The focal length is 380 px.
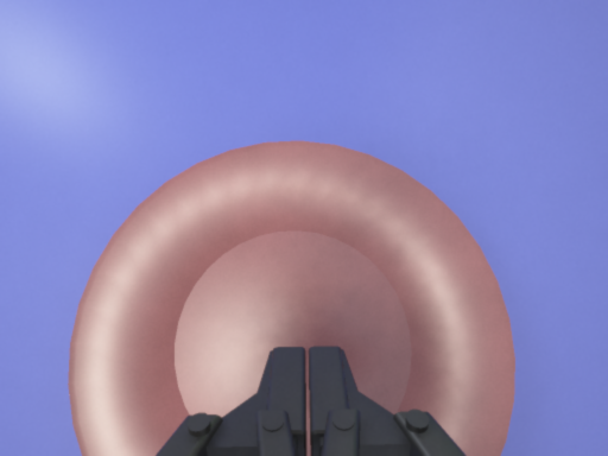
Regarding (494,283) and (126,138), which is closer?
(494,283)

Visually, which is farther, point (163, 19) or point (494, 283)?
point (163, 19)

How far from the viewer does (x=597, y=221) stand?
0.626ft

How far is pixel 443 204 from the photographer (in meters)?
0.176

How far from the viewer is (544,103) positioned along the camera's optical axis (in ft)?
0.661

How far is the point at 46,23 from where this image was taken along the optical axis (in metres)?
0.209

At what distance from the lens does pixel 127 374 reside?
167 millimetres

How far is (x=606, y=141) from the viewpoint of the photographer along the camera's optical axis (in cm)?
19.8

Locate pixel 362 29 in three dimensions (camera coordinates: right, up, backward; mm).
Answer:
(32, 109, -209)

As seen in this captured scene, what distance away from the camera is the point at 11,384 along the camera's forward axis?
177mm

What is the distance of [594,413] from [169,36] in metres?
0.283

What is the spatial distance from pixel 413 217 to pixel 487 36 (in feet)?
0.379

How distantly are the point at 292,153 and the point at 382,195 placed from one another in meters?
0.047

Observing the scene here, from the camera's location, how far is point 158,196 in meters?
0.176

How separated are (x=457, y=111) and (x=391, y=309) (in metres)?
0.110

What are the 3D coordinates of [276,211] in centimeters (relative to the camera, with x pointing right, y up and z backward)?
(-1.3, 0.8, -18.3)
